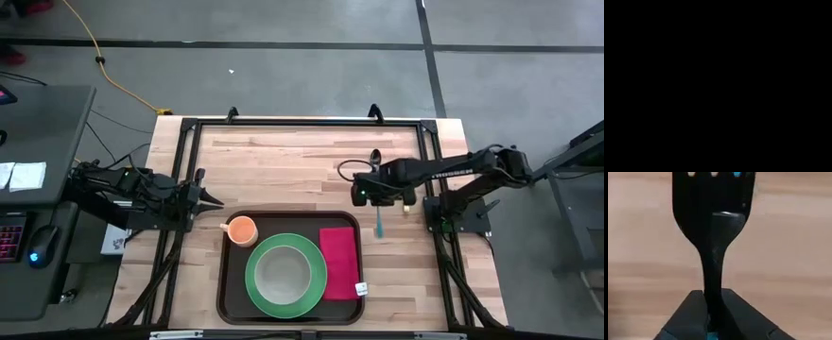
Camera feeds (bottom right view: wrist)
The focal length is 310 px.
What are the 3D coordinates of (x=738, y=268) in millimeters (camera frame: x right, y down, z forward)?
(11, 8, 198)

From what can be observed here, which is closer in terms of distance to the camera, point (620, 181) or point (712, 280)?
point (712, 280)

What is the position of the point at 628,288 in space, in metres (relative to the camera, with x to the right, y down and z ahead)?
(-0.060, 0.021, 0.195)

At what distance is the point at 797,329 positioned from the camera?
21.4 centimetres

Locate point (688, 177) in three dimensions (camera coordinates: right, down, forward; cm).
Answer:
(-1.0, -2.4, 9.4)

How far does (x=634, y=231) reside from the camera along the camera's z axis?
7.27 inches

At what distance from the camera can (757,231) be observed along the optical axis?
192 mm

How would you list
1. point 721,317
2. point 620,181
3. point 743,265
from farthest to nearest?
point 743,265
point 620,181
point 721,317

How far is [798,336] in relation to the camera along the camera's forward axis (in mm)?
215

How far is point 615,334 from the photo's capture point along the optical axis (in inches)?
8.01

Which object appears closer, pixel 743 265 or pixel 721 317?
pixel 721 317

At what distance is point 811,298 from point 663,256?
0.326 feet

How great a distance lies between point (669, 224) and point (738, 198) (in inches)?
3.75

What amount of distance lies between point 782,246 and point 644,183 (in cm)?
9.3

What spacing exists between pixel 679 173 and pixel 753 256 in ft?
0.363

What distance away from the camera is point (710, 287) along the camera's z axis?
105mm

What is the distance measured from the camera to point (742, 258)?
7.72 inches

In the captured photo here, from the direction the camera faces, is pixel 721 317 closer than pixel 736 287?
Yes

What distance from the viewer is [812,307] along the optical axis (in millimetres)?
210

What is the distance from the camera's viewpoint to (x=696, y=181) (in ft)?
0.311

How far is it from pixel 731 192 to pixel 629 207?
0.102 m

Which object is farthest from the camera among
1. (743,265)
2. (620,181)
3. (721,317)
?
(743,265)
